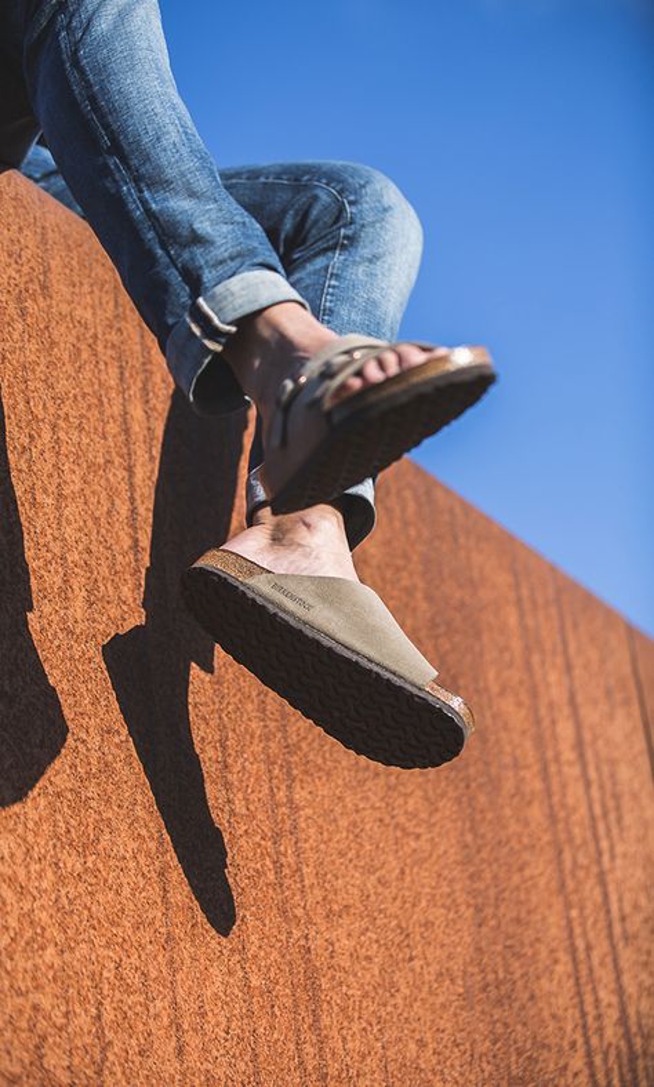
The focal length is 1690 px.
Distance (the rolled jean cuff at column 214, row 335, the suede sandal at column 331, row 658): 0.9 feet.
